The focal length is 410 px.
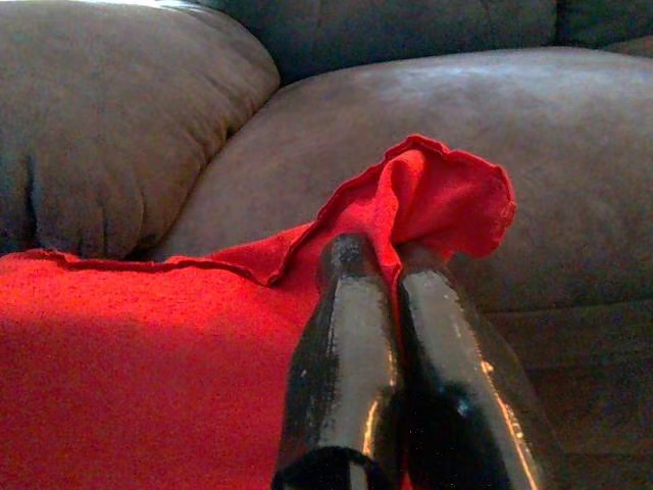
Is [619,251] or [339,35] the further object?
[339,35]

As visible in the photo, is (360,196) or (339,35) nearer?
(360,196)

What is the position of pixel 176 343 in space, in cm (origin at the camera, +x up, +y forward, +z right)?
(-2.8, 11.0, -4.0)

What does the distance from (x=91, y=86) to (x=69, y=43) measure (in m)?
0.05

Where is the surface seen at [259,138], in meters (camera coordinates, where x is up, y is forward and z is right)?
(0.091, 0.371, -0.059)

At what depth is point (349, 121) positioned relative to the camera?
357 mm

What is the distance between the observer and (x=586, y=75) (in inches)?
14.93

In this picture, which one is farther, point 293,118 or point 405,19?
point 405,19

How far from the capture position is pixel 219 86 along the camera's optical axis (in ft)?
1.40

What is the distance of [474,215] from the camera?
0.10 meters

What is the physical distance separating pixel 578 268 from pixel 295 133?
0.786ft

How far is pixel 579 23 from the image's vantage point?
634 millimetres

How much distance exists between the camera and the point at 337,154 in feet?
1.05

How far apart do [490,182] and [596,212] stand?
20.5 centimetres

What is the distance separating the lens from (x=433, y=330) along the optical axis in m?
0.06

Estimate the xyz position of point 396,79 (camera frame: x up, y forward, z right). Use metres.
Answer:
(0.171, 0.439, 0.076)

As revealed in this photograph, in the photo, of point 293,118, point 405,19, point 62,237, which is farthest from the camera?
point 405,19

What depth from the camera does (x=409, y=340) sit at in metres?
0.06

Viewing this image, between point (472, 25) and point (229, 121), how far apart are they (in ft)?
1.42

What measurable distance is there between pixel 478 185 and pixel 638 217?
22.1 cm

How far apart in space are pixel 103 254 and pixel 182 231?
0.176 feet

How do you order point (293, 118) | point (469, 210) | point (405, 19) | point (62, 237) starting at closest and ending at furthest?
point (469, 210), point (62, 237), point (293, 118), point (405, 19)

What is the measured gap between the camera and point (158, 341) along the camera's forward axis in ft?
0.36
